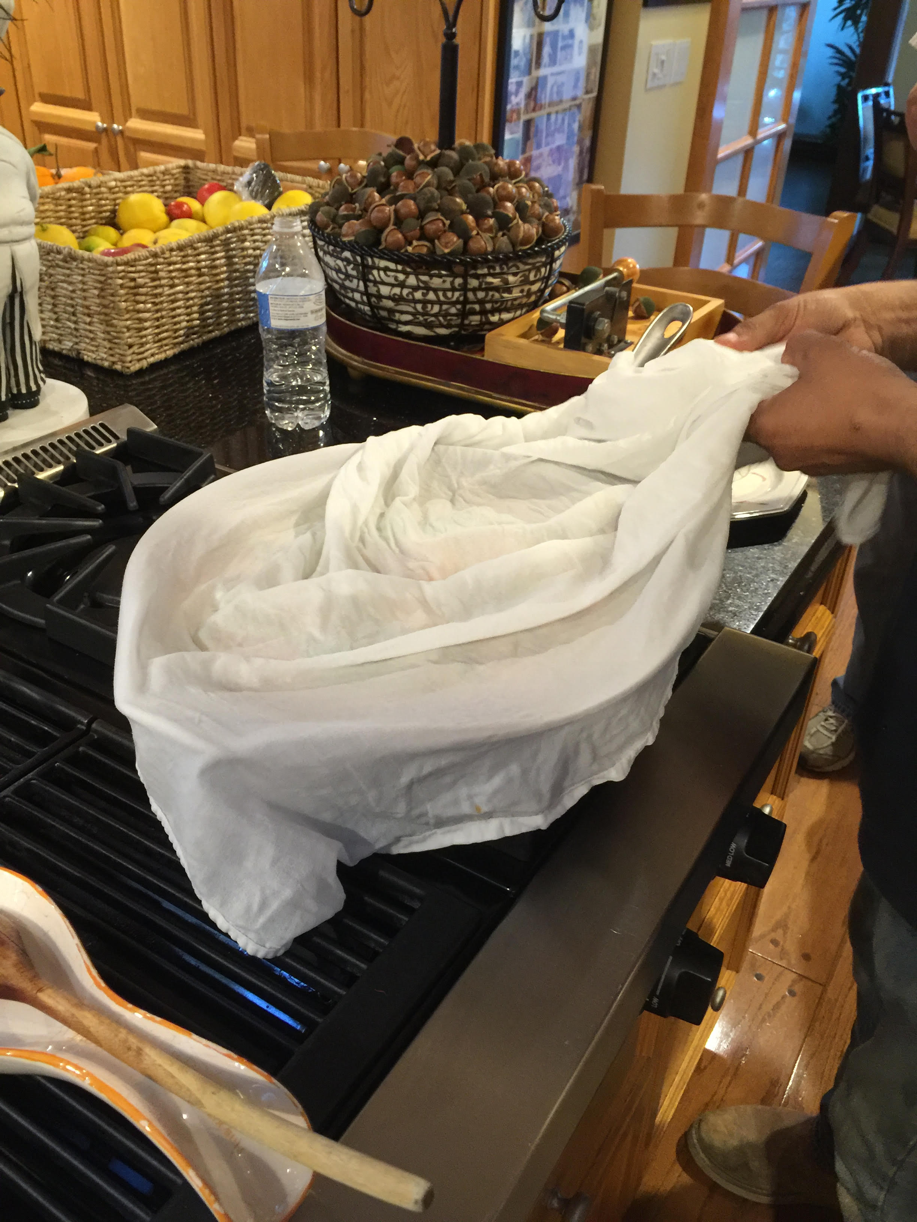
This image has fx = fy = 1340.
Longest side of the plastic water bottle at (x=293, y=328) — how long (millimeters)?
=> 222 mm, roughly.
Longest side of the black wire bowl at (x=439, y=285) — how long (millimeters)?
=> 241 mm, roughly.
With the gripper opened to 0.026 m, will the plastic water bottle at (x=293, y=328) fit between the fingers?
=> No.
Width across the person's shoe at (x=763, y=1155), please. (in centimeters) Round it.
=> My estimate is 11 cm.
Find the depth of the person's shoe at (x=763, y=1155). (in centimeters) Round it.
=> Around 147 cm.
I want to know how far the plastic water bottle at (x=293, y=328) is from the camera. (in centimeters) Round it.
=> 137 cm from the camera.
